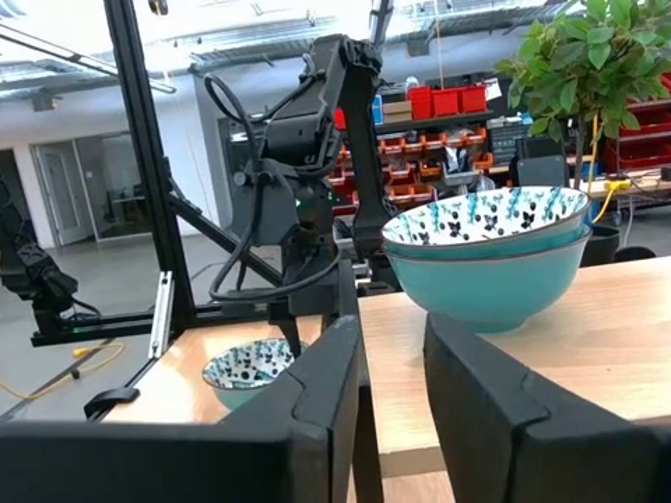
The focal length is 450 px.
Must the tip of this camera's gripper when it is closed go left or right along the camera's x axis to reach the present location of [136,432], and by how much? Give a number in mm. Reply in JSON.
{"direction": "left", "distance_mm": 27}

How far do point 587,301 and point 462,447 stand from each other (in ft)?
0.870

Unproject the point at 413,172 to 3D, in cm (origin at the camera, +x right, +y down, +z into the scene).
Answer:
(44.7, -45.4, 260.1)

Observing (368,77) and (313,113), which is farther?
(368,77)

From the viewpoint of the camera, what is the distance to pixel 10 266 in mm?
794

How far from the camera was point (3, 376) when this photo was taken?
3054 millimetres

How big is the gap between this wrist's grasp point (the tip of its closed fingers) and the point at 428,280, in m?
0.142

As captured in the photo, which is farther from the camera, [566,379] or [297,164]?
[297,164]

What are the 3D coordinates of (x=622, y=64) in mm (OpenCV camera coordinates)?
(353, -229, 546)

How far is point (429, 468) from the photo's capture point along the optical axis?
178 mm

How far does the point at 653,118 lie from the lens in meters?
3.459

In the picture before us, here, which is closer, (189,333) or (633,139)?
(189,333)

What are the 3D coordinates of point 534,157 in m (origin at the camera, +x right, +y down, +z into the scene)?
(1.128, -0.534, 2.534)

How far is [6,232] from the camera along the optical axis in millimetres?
775

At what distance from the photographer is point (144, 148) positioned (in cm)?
78.4

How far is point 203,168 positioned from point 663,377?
17.128 feet

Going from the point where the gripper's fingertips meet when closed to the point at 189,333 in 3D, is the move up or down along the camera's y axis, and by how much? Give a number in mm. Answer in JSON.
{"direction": "down", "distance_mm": 126}

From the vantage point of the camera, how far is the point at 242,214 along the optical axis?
0.419m

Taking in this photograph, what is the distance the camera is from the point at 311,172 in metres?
0.456

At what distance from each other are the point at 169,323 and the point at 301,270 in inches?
16.33

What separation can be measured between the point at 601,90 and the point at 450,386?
2.072ft

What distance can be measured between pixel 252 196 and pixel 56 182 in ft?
18.110

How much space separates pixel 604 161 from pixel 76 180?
5.197 meters

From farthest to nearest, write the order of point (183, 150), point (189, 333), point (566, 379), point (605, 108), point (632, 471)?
point (183, 150) > point (189, 333) > point (605, 108) > point (566, 379) > point (632, 471)

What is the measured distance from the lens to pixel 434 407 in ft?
0.308

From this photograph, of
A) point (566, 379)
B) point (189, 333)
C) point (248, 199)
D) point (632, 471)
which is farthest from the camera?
point (189, 333)

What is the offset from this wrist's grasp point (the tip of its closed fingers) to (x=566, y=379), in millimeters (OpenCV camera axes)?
(98, 41, 102)
